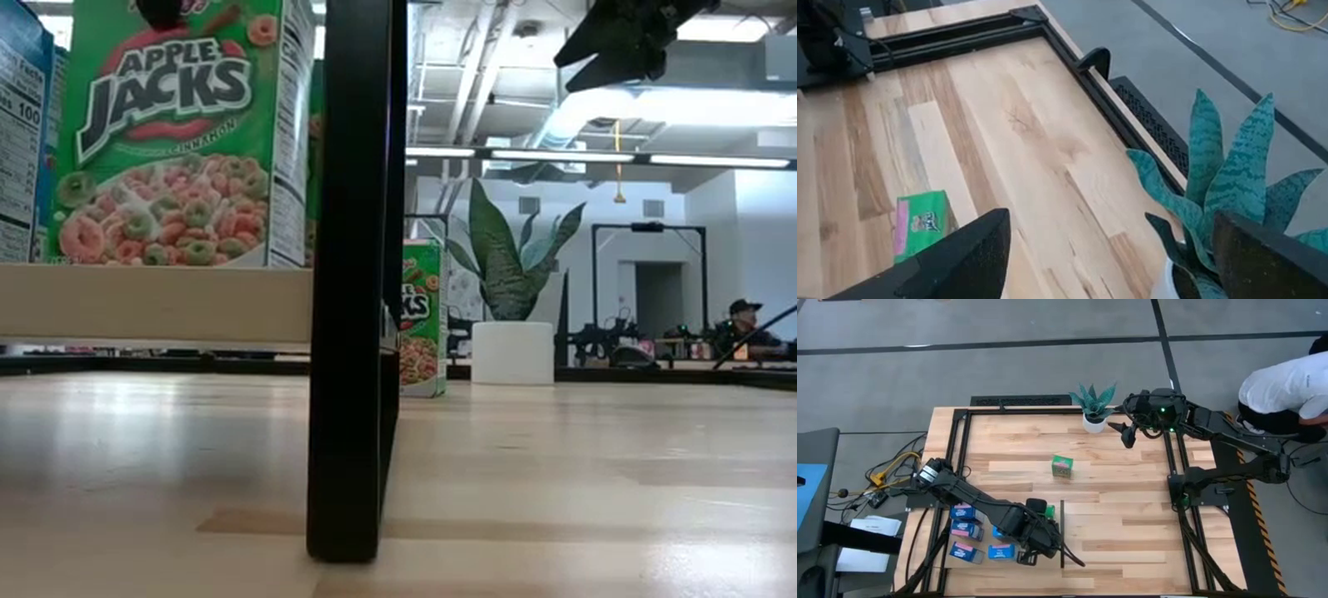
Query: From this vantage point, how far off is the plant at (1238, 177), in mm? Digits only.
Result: 297
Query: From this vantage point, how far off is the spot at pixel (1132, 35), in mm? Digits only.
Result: 2264
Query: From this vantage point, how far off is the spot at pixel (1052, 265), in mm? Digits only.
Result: 425
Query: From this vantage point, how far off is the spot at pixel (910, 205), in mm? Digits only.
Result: 328
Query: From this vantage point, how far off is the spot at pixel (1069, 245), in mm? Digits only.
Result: 441
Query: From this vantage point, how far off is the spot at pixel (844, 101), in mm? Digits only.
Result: 599
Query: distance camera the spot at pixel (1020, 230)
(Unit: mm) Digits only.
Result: 454
